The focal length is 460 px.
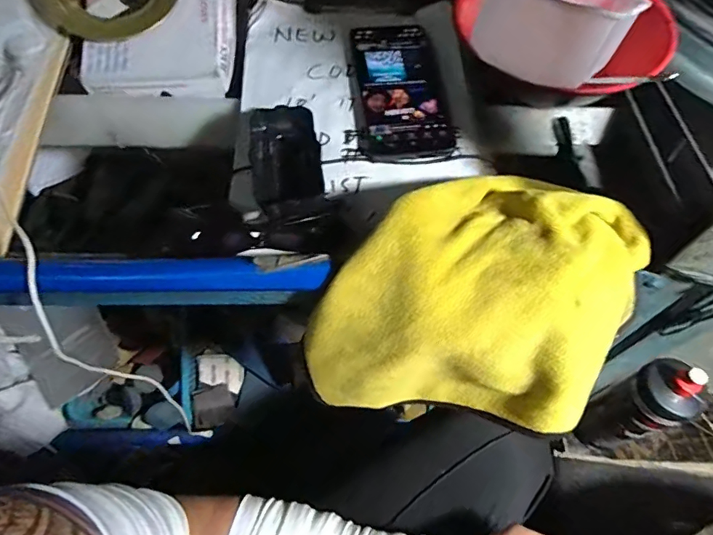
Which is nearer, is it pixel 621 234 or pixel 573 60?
pixel 621 234

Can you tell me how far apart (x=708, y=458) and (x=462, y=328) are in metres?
0.73

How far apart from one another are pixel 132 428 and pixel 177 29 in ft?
2.16

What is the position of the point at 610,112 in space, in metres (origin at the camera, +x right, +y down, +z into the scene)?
(0.251, -0.153, 0.441)

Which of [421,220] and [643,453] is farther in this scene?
[643,453]

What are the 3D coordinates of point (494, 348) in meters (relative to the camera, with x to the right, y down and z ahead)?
(0.094, 0.055, 0.305)

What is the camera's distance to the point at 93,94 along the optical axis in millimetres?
424

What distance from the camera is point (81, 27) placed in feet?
1.43

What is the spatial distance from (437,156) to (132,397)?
701 millimetres

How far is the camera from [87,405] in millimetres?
829

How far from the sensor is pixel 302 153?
384mm

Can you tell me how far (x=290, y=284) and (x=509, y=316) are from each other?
152mm

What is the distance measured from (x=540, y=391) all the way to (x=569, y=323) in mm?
59

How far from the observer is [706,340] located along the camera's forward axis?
0.97m

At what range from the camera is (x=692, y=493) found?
686 millimetres

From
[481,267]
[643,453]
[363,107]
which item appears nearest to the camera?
[481,267]

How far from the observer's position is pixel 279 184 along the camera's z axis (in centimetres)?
36.6

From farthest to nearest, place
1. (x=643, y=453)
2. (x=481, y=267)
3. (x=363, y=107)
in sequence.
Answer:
(x=643, y=453), (x=363, y=107), (x=481, y=267)

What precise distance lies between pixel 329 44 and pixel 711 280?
391mm

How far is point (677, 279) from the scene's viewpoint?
0.34 metres

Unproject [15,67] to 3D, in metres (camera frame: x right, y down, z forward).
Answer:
(-0.300, -0.176, 0.414)

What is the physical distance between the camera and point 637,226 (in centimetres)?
32.3

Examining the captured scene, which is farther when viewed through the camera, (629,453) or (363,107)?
(629,453)
